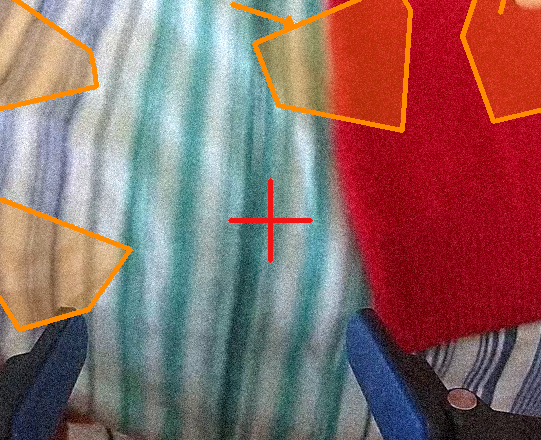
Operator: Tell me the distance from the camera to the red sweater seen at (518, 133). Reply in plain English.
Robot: Looks like 16.1 centimeters.
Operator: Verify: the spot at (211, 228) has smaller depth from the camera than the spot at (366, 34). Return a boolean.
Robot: true
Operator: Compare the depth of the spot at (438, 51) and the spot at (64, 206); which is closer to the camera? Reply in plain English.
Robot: Closer: the spot at (64, 206)
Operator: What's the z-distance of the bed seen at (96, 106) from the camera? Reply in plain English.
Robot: Around 15.7 centimeters.
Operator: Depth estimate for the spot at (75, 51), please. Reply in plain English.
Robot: About 16.5 centimeters.
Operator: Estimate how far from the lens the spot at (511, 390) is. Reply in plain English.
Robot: Close to 15.0 centimeters.
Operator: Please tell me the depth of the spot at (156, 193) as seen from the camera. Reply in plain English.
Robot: 14.9 centimeters or so.
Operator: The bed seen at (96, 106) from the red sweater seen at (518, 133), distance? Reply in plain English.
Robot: Roughly 18.3 centimeters.
